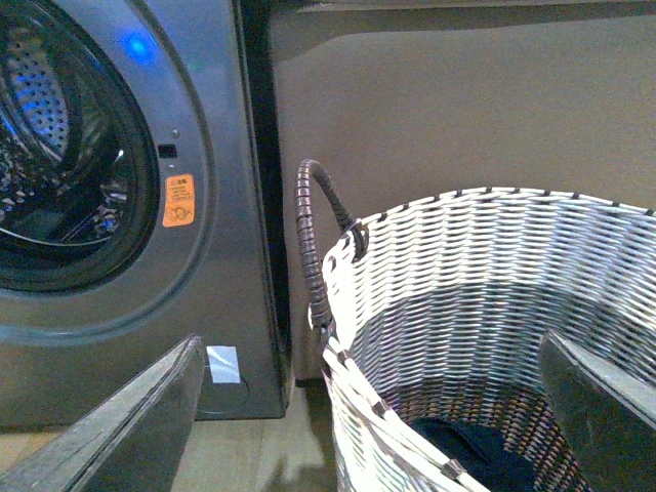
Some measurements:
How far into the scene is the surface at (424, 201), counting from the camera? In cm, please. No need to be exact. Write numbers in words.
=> forty-two centimetres
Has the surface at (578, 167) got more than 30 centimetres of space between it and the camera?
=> yes
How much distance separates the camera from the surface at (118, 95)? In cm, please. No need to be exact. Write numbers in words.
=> forty-one centimetres
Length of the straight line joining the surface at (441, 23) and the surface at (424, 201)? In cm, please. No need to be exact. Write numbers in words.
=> sixteen centimetres
